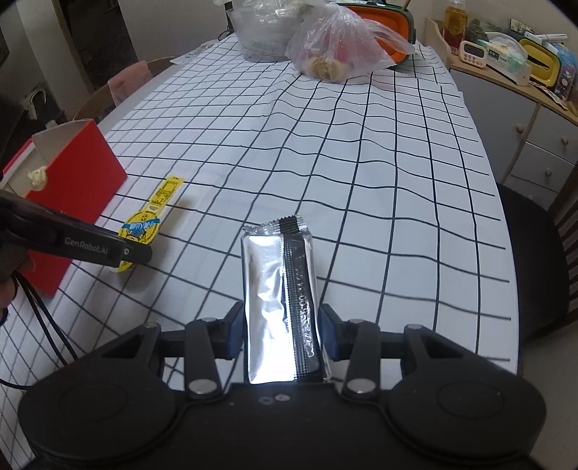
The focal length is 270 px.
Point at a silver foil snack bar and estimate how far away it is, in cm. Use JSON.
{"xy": [284, 351], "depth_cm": 12.0}
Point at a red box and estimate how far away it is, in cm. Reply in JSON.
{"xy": [85, 173], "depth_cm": 26.0}
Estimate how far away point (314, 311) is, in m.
0.130
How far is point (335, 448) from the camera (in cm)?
3.9
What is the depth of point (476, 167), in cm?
27.1
